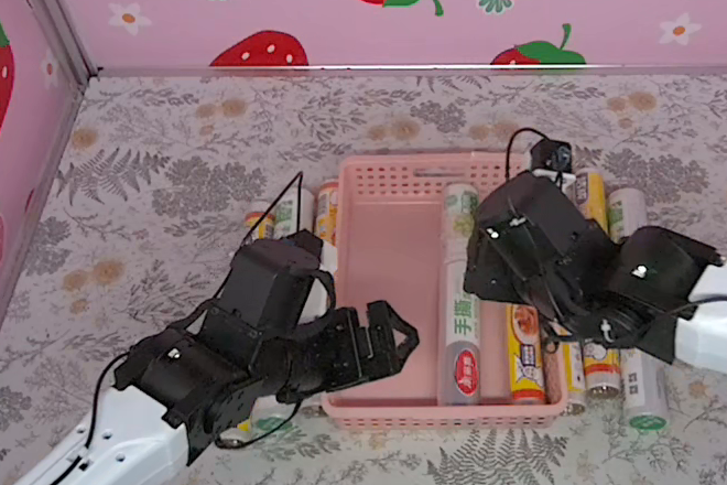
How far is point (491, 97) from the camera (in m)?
1.21
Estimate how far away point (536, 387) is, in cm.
88.4
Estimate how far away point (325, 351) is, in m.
0.69
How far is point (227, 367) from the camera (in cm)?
57.4
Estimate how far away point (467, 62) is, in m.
1.27
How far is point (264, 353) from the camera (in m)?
0.61
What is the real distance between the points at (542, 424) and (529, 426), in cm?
1.5
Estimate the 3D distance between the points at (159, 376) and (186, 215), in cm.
53.9
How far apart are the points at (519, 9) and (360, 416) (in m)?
0.63
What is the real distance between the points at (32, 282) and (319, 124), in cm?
42.8
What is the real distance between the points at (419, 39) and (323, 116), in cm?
18.9
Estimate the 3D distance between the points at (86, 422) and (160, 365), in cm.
6.1
